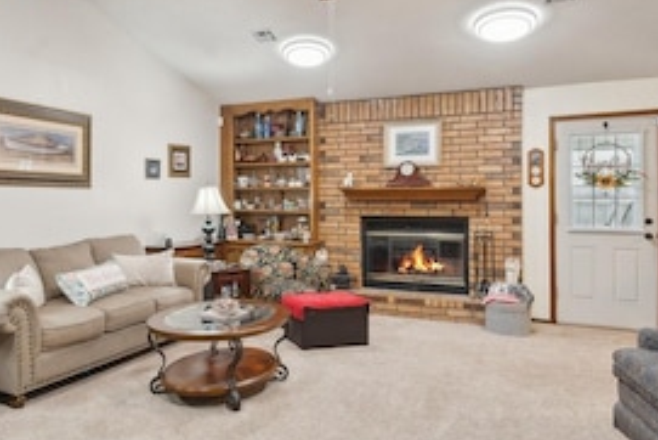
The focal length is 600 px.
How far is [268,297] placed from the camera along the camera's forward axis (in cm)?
642

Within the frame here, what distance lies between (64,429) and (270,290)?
11.4ft

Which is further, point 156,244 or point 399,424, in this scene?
point 156,244

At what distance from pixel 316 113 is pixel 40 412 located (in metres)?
4.87

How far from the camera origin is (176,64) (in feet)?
21.1

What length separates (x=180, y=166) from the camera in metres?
6.65

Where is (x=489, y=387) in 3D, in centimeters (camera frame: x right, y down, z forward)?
(99, 110, 418)

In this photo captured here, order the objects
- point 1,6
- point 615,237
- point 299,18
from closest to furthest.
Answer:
point 1,6, point 299,18, point 615,237

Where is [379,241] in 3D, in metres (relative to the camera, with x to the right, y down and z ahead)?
(0.50, 0.26, 7.15)

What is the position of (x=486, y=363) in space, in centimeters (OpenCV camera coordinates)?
(112, 109, 481)

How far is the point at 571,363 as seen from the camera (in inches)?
193

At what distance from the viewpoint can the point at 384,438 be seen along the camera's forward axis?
10.5 ft

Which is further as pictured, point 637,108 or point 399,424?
point 637,108

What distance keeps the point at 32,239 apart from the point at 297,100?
3.62 m

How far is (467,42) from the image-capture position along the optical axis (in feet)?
18.9

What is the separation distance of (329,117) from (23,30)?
370 cm

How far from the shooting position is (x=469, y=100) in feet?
22.1

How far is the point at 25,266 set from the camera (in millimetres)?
4072

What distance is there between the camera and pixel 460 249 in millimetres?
6848

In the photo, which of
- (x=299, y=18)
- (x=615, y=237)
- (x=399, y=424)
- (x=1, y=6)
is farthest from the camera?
(x=615, y=237)

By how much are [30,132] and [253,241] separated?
10.2 feet

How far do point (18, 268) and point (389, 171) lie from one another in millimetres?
4288

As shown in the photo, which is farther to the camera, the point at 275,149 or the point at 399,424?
the point at 275,149
